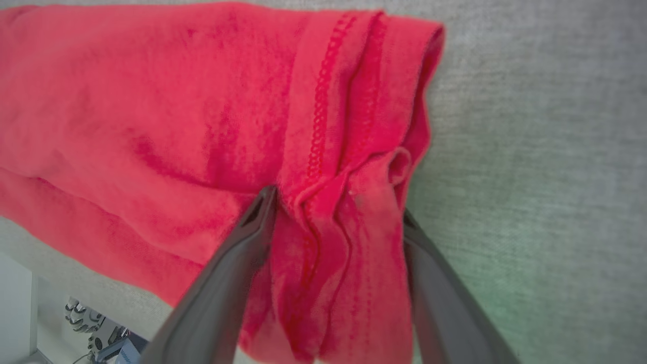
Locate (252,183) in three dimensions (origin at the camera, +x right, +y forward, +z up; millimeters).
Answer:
(-30, 106, -1)

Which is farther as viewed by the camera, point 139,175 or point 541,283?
point 139,175

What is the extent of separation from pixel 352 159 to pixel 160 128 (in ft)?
0.309

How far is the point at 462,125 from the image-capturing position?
82 mm

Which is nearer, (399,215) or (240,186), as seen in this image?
(399,215)

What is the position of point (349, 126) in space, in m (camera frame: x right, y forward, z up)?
(0.009, 0.085, 0.018)

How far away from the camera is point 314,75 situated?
8.2 centimetres

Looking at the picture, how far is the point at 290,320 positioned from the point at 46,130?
0.599 feet

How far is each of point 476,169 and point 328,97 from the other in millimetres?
55

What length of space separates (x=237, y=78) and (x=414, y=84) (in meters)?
0.068

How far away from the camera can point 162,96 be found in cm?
11.4

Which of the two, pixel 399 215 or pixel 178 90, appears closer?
pixel 399 215

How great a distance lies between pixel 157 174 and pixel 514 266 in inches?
5.89

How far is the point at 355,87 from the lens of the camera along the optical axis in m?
0.082

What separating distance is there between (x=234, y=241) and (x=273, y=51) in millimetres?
70

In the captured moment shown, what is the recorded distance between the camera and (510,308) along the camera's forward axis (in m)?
0.084

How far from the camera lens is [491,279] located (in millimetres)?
85

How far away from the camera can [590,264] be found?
0.244 feet

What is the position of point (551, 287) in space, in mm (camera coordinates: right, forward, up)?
(76, 79, -36)

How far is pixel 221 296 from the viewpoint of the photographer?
63 millimetres

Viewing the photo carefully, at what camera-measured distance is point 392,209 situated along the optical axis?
0.264 feet
